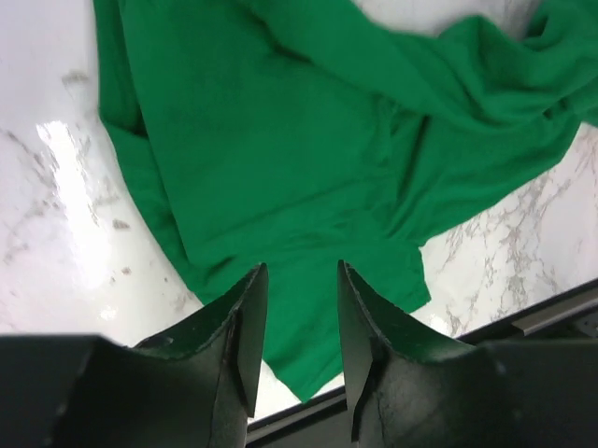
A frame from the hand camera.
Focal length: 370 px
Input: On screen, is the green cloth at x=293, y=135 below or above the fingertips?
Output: above
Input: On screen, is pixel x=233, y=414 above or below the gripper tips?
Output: below
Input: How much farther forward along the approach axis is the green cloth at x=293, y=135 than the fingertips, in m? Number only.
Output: 0.133
